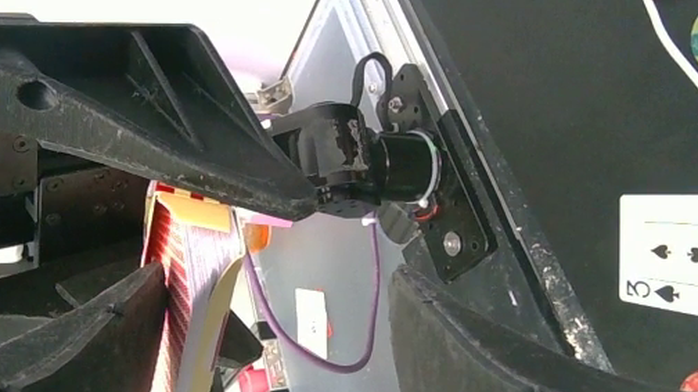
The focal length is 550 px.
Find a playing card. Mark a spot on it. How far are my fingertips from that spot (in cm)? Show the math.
Where the fingertips would meet: at (276, 274), depth: about 14.9 cm
Playing card: at (670, 232), depth: about 29.5 cm
Ahead = object depth - fingertip depth = 29.5 - 14.9 = 14.6 cm
Right of the fingertips: about 21.5 cm
Down from the fingertips: about -0.3 cm
Straight-line distance = sqrt(ahead^2 + right^2 + down^2) = sqrt(14.6^2 + 21.5^2 + (-0.3)^2) = 26.0 cm
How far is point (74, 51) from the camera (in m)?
0.162
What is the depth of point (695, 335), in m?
0.284
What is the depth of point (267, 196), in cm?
15.1
